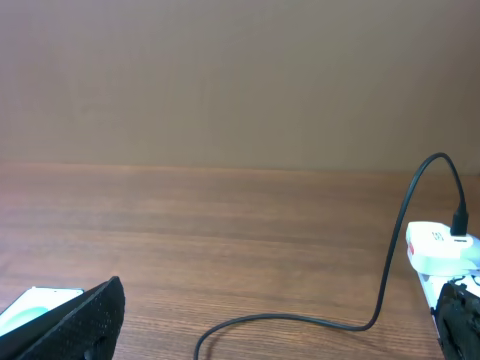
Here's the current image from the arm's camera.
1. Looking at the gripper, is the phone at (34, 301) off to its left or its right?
left
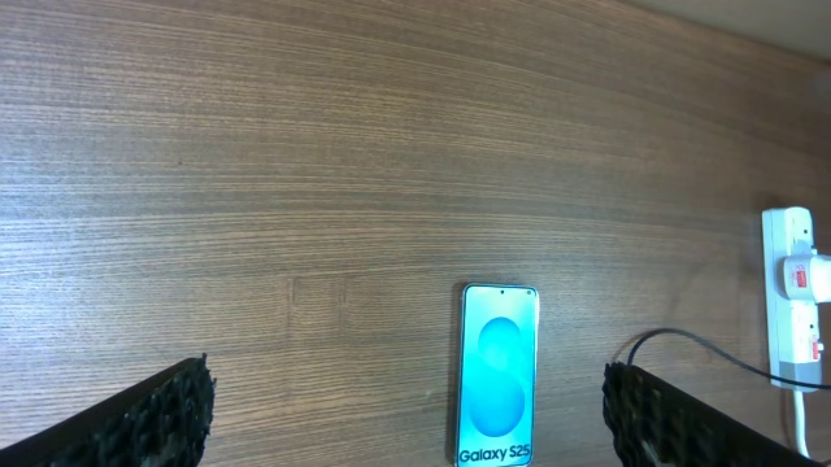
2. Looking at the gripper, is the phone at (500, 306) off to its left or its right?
right
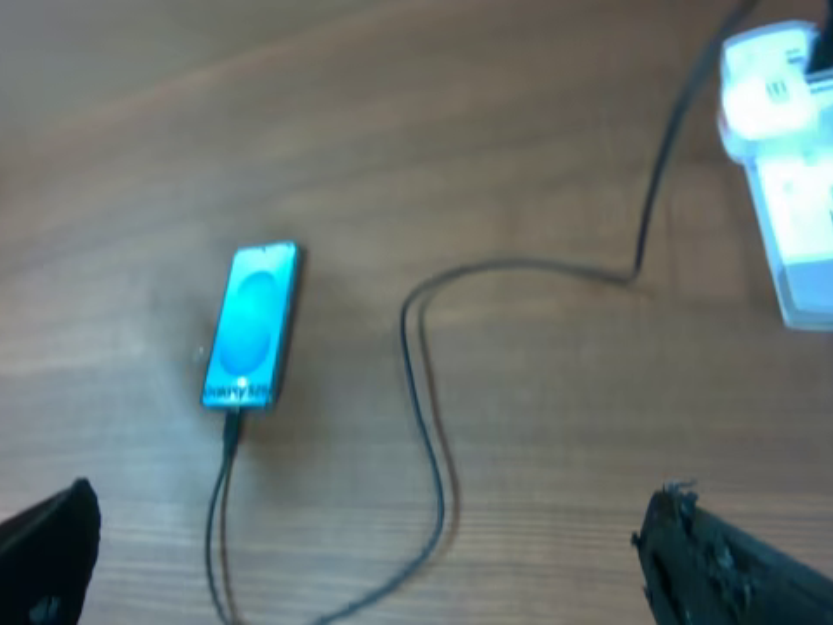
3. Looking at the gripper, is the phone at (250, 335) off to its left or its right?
left
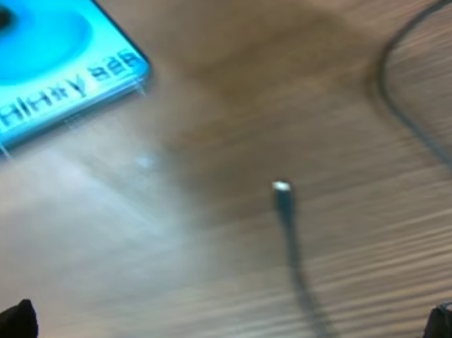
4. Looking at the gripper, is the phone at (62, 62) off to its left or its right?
left
